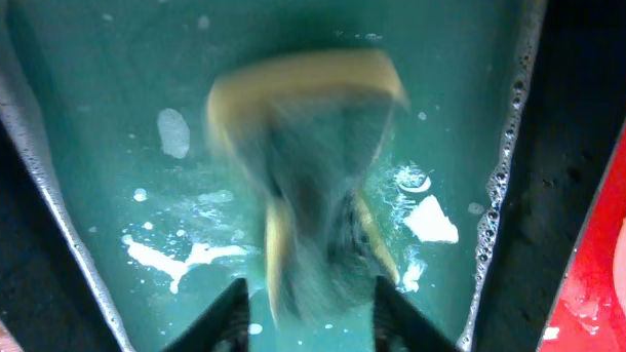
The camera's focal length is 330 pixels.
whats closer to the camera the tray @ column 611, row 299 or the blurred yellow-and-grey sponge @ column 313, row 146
the blurred yellow-and-grey sponge

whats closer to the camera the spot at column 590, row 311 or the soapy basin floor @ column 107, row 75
the soapy basin floor @ column 107, row 75

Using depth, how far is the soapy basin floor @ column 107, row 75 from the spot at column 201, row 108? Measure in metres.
approximately 0.033 m

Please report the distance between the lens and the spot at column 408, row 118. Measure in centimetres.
approximately 11.5 cm

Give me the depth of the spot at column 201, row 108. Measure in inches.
approximately 4.6 in

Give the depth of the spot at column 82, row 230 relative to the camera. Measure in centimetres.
approximately 14.0 cm

